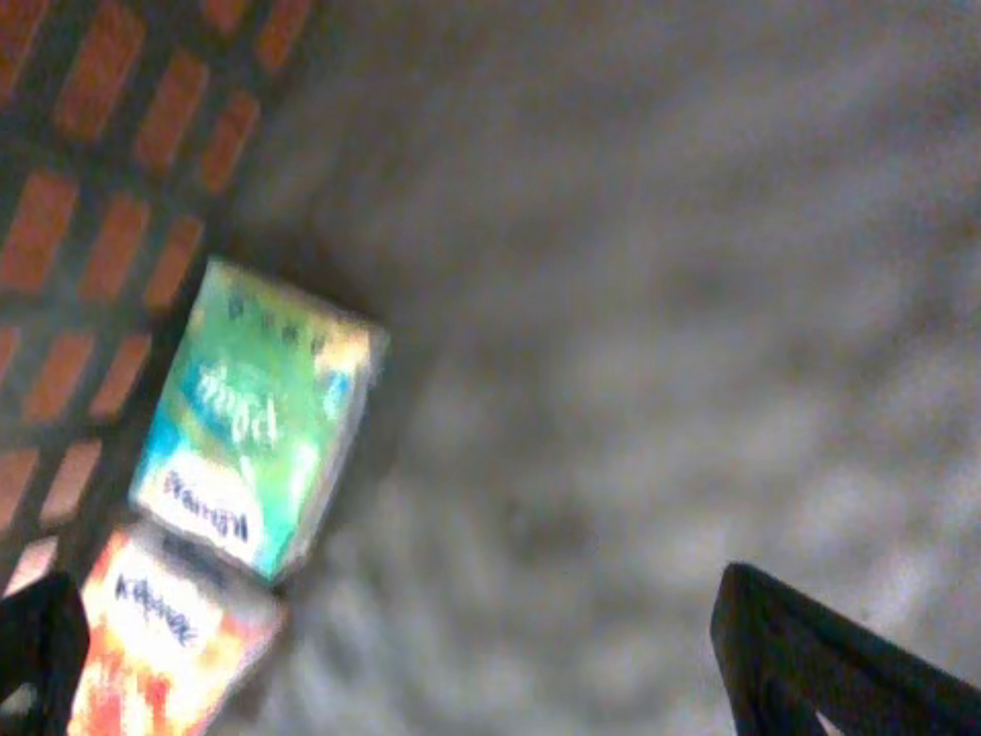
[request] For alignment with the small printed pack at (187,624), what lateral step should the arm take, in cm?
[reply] 6.1 cm to the left
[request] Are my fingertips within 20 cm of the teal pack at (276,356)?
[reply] yes
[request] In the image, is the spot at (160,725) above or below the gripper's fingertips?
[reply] below
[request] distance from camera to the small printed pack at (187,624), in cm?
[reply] 18.7 cm
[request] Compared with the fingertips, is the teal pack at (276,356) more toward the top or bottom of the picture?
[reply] top
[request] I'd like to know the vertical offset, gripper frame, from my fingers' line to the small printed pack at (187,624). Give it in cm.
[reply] 7.5 cm down
